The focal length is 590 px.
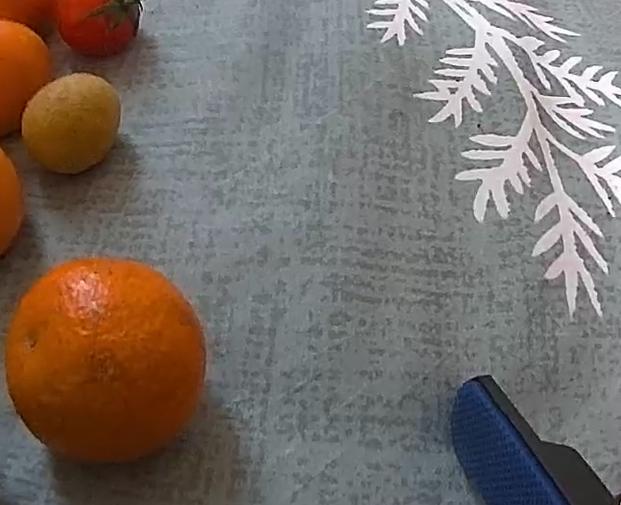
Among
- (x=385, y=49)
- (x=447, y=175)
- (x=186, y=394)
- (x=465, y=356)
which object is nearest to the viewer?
(x=186, y=394)

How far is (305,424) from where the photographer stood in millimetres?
115

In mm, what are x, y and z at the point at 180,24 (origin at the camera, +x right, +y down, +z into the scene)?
(-42, -77, 185)

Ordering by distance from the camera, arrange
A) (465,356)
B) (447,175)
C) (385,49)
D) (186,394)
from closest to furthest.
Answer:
1. (186,394)
2. (465,356)
3. (447,175)
4. (385,49)

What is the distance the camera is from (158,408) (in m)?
0.10

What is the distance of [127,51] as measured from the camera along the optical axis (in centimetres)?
17.9

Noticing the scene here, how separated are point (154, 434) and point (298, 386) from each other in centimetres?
3.4

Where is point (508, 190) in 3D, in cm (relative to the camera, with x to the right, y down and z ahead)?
(5.1, -1.5, 14.6)

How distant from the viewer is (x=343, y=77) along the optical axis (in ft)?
0.55

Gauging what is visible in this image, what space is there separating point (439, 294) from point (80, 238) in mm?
88

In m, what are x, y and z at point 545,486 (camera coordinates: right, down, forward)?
(0.037, 0.035, 0.080)

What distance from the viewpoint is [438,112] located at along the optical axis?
0.527 feet

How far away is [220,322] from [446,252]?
0.06m

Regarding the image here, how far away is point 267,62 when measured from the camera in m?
0.17

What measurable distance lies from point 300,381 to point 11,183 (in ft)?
0.27

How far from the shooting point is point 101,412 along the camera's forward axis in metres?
0.09

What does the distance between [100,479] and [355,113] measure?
4.45 inches

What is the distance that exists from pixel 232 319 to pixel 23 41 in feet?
0.33

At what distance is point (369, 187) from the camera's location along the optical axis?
0.15 metres

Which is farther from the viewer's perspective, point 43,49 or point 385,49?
point 385,49

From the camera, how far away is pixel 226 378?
12.0 cm

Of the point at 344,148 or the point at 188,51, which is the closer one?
the point at 344,148

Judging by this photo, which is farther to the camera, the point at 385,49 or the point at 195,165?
the point at 385,49
